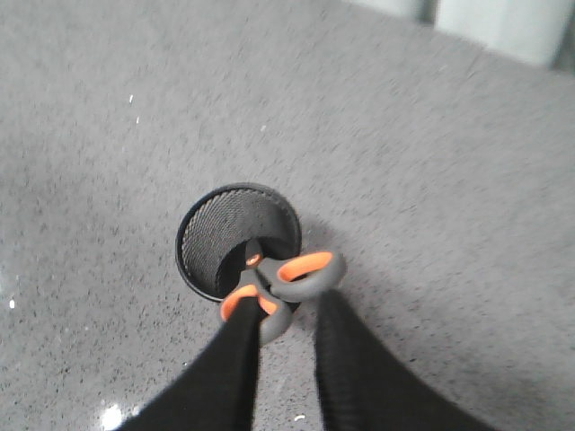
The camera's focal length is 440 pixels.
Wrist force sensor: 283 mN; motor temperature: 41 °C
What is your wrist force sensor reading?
283 mN.
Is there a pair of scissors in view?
Yes, a pair of scissors is in view.
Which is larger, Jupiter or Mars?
Jupiter is much larger than Mars.
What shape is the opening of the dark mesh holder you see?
Round, like a circle.
Tell me if the bucket at (199, 225) is beyond 200 mm from the camera.
Yes.
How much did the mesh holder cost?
I can't tell its price from a photo.
Looking from the camera, how much further away is pixel (125, 73) than pixel (540, 163) (millimetres)?
114 mm.
Which object lies further away from the lens, pixel (36, 185) or pixel (490, 409)?
Pixel (36, 185), by depth.
